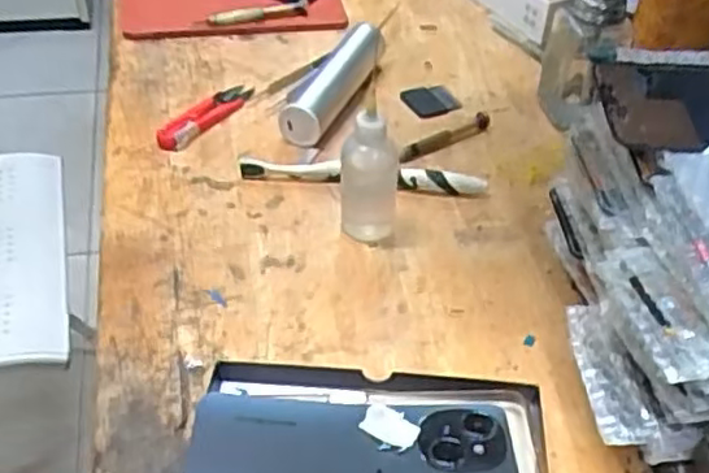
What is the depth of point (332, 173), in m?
0.57
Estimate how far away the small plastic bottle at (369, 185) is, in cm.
52.6
